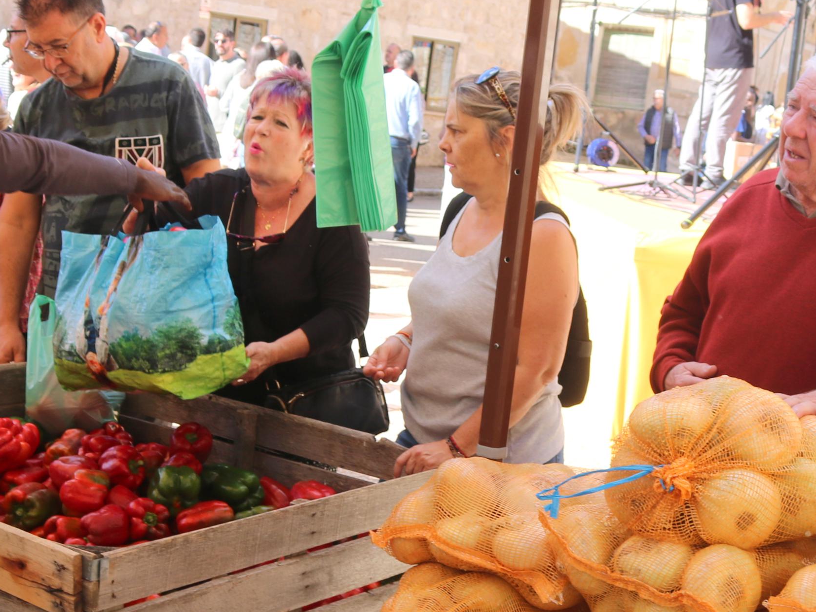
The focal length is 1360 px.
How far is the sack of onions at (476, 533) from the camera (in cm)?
250.4
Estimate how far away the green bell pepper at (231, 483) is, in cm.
330.3
